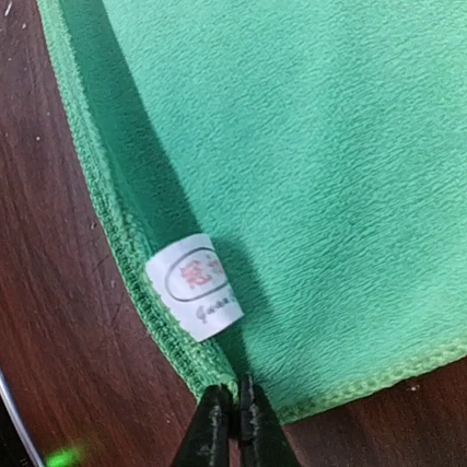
(1) If you want to line up with the small white tag, is it a left or a right move?
Solution: Left
(2) How distant is the green towel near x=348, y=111 from the gripper fingertips?
Solution: Approx. 0.087m
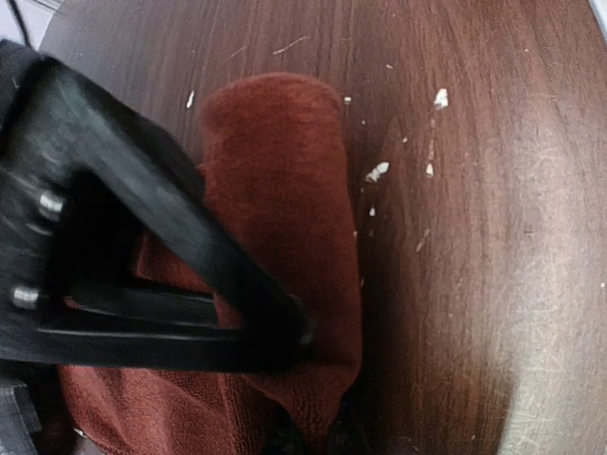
(3) If you want to line up with the rust-brown terry towel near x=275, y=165, is it a left or a right move?
Solution: Left
